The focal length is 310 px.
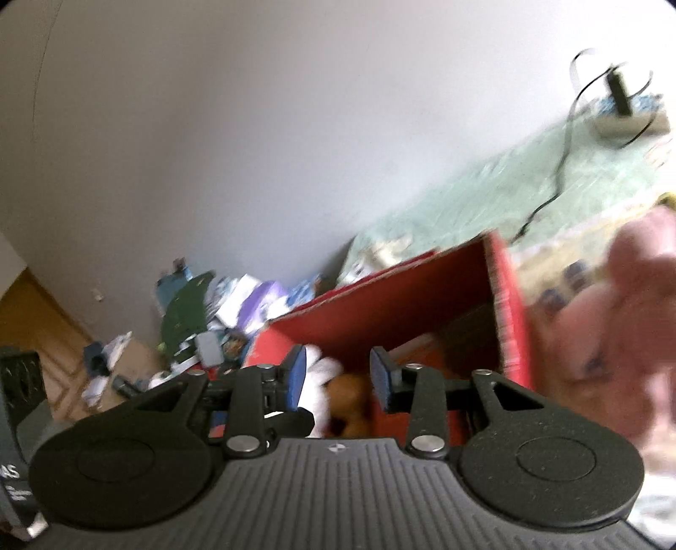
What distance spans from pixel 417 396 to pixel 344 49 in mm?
583

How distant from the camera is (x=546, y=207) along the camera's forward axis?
34.8cm

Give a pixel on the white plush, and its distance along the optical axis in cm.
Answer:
[321, 372], 33.1 cm

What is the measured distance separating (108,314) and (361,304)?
1650 millimetres

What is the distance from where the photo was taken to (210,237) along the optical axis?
2.742 feet

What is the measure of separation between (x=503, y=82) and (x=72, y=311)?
7.915 ft

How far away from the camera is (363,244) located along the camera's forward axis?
0.643 m

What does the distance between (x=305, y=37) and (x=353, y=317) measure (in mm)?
503

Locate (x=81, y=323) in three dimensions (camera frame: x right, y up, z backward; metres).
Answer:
(-1.728, -0.325, -1.595)

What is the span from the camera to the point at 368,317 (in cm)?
30.7

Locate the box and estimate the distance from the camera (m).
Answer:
(401, 288), 0.271 m

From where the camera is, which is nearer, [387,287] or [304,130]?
[387,287]

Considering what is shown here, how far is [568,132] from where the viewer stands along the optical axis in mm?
398

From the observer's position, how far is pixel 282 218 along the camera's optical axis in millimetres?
743

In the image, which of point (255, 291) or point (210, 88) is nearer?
point (210, 88)

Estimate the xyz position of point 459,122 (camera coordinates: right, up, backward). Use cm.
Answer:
(22.6, 28.2, -50.6)

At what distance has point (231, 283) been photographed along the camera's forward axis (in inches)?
31.80

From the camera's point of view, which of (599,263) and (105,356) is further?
(105,356)

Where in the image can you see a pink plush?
(612, 330)

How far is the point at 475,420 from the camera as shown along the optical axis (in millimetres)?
71
